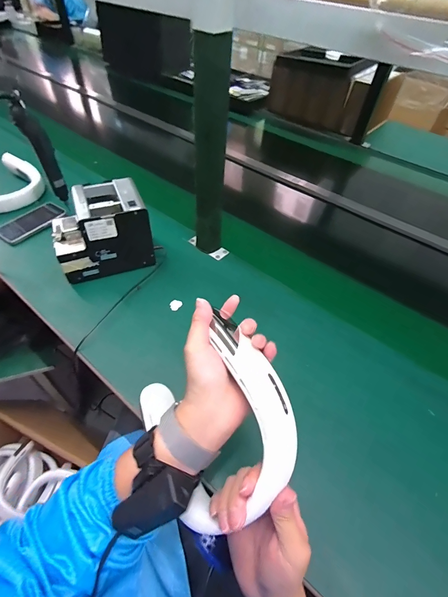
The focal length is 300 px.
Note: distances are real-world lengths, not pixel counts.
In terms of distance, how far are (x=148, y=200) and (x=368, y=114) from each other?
91.9 cm

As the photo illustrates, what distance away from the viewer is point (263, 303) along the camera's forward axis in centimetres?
87.3

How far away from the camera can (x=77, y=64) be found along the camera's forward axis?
6.852ft

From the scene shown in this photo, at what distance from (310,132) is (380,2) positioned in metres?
1.18

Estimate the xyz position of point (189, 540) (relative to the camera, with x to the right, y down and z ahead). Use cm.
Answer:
(-5.8, 41.2, 50.3)

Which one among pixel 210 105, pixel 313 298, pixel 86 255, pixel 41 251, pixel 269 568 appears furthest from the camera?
pixel 313 298

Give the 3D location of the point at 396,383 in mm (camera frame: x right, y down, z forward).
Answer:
(365, 180, 625)

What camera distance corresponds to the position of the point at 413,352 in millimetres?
621

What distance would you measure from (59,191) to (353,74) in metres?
1.19

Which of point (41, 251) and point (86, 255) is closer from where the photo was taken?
point (86, 255)

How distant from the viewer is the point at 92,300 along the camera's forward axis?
64.4 centimetres

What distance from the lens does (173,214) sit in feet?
4.21

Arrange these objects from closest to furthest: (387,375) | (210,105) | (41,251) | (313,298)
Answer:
(210,105) < (387,375) < (41,251) < (313,298)

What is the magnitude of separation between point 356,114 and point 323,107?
153 mm

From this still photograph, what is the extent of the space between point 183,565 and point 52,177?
2.537 ft

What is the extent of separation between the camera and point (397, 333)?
66.4cm

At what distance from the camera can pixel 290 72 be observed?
4.175 feet

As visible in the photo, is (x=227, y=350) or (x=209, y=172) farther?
(x=209, y=172)

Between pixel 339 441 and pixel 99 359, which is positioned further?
pixel 339 441

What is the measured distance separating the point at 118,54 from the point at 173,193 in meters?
1.29

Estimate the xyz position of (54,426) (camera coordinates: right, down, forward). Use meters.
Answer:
(-0.582, 0.438, 1.014)

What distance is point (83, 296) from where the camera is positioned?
2.065 ft

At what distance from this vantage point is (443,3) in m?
0.28
